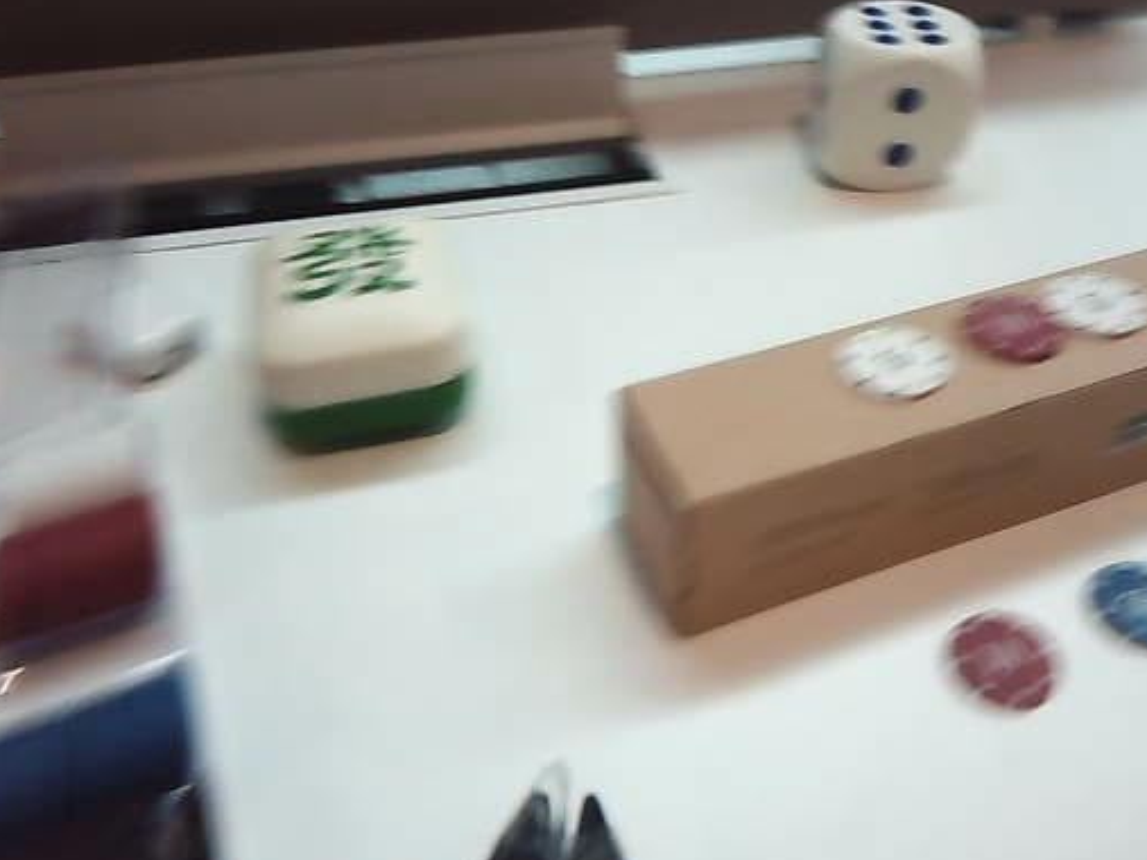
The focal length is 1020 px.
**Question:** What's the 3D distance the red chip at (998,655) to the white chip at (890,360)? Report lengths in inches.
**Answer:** I'd say 4.4 inches.

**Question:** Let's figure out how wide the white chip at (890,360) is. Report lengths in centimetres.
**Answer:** I'd say 4.2 centimetres.

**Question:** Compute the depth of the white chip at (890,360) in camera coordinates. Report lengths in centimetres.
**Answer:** It's roughly 37.1 centimetres from the lens.

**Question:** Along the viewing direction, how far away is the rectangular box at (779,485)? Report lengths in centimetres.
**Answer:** Looks like 33.3 centimetres.

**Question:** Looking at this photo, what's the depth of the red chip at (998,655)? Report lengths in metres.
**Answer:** Approximately 0.362 metres.

